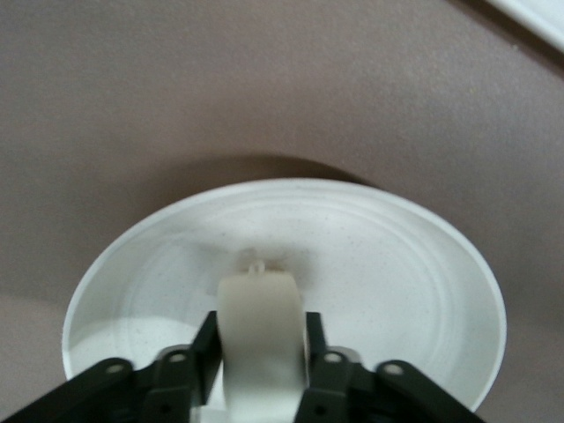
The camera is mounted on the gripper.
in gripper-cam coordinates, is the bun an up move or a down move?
up

